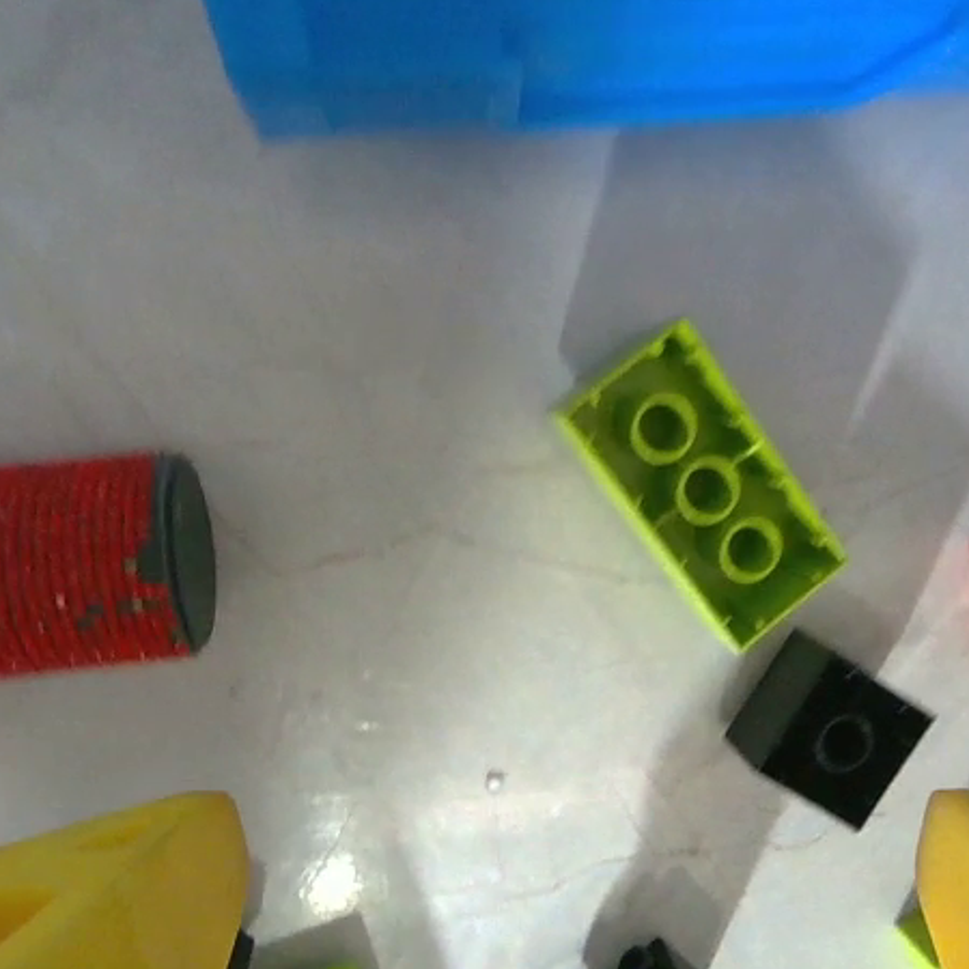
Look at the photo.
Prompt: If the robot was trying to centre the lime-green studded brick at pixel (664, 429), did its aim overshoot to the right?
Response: no

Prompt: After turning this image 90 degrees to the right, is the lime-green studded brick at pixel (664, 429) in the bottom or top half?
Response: bottom

